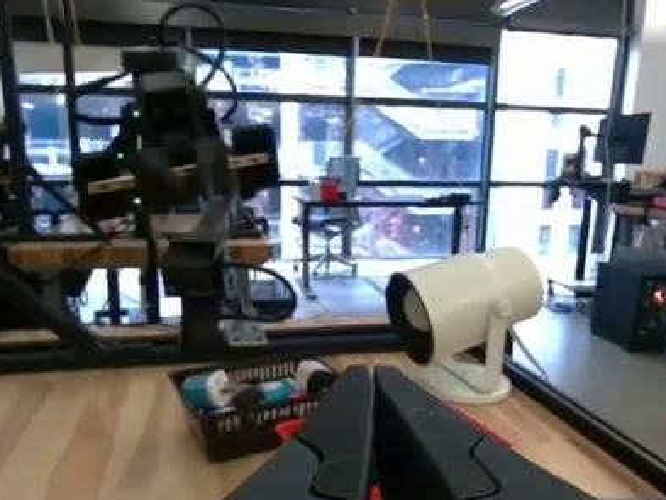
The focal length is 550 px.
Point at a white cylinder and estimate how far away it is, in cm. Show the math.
Position in the image: (443, 297)
Endpoints: (393, 325), (540, 276)
Size in the image = sqrt((540 - 393)^2 + (325 - 276)^2) = 155 px
Actual size: about 17.2 cm
Distance from the camera = focal length * actual size / size in the image = 550 * 17.2 / 155 = 61.0 cm
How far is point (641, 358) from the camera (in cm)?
304.7
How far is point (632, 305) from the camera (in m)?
3.069
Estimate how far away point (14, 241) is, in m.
1.643
